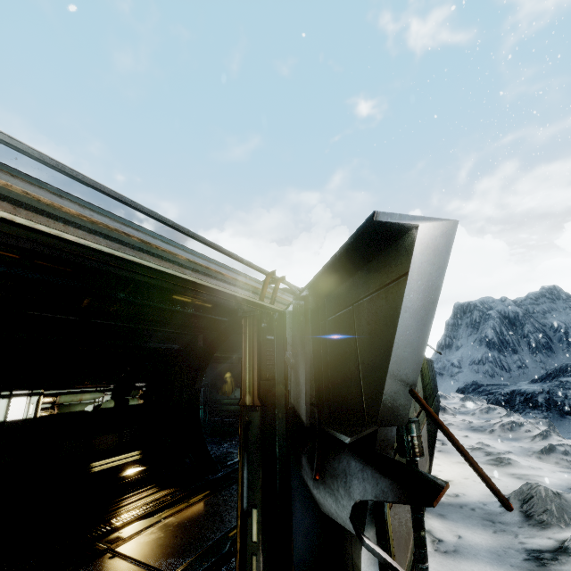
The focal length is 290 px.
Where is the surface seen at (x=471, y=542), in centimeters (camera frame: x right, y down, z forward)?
(275, 380, 423)

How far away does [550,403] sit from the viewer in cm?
1554

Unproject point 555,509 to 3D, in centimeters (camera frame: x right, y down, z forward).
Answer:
(418, 347, 442)

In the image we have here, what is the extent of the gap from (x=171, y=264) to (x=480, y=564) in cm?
544

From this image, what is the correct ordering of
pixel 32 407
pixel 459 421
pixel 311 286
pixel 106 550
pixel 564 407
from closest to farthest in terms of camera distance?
pixel 311 286, pixel 106 550, pixel 32 407, pixel 459 421, pixel 564 407

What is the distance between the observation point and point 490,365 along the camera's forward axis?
94.5ft

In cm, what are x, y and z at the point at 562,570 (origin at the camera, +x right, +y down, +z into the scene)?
(335, 345, 346)

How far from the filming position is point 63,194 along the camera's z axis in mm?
1354

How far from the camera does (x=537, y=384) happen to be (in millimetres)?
21547

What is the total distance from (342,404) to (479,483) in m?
7.38

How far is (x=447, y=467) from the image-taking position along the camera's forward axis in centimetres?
743

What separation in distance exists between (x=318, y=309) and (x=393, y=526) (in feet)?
9.44

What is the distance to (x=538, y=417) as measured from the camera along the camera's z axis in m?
14.6

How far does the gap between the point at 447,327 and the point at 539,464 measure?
32086 mm

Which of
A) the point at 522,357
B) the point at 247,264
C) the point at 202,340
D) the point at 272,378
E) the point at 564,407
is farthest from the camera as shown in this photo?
the point at 522,357

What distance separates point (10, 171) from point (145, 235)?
60 centimetres

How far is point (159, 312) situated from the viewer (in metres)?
7.25

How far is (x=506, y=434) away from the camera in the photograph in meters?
10.8

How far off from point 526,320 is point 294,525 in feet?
127

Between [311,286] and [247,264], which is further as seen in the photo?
[247,264]

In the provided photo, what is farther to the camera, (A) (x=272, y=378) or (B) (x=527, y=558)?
(B) (x=527, y=558)

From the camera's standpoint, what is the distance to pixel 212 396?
1769 cm
